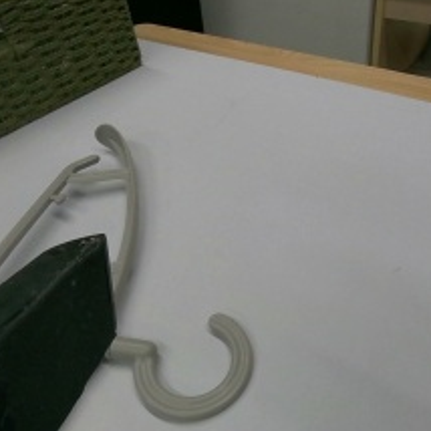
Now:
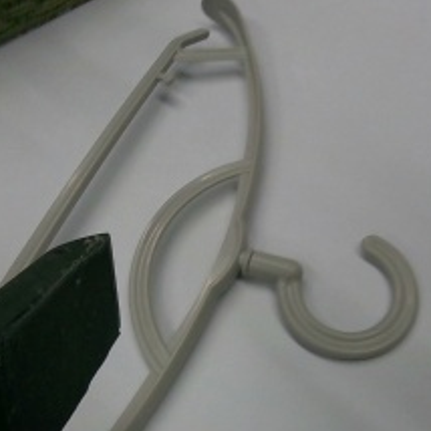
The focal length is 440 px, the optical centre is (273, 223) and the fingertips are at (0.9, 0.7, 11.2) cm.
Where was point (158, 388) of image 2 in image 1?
out of view
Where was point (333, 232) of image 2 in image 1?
[187, 314]
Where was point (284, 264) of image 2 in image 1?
[141, 345]
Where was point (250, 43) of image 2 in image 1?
[134, 162]
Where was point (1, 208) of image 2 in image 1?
out of view
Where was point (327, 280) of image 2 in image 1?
[179, 355]
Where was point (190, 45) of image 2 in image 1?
[81, 169]
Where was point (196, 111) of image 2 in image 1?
[85, 223]
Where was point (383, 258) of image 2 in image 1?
[225, 331]
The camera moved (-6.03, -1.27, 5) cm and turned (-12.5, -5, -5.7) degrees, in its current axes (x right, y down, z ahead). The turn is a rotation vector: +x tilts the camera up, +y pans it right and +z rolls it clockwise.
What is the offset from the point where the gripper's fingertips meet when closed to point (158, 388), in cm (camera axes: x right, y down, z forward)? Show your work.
Same point in image 1: out of view, so can't triangulate
Depth ≈ 18.1 cm
Right of the camera = (x - centre x) · depth / focal length = (158 - 273) · 18.1 / 440 = -4.7 cm
Down from the camera = (y - centre y) · depth / focal length = (388 - 223) · 18.1 / 440 = 6.8 cm
Offset = (right, down, depth) - fingertips = (-4.7, 6.8, 18.1) - (0.9, 0.7, 11.2) = (-5.6, 6.1, 6.9) cm
Would the fingertips close on that exact spot? no
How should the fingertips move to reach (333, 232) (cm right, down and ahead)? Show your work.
Same point in image 1: (187, 314)
Lens distortion: small
Corrected for the turn = (187, 314) rotated by (12.5, 5, 5.7) degrees = (224, 210)
Parallax in x = 224 - 333 = -109 px
Pixels from centre = 224 - 273 = -49 px
Depth = (focal length · move right - pixels from centre · move ahead) / parallax = (440 · (-6.03) - (-49) · 5) / (-109) = (-2653.2 - (-245)) / (-109) = -2408.2 / (-109) = 22.1 cm
Right of the camera = (x - centre x) · depth / focal length = (333 - 273) · 22.1 / 440 = 3.0 cm
Down from the camera = (y - centre y) · depth / focal length = (232 - 223) · 22.1 / 440 = 0.5 cm
Offset = (right, down, depth) - fingertips = (3.0, 0.5, 22.1) - (0.9, 0.7, 11.2) = (2.1, -0.2, 10.9) cm
Would the fingertips close on that exact spot? no
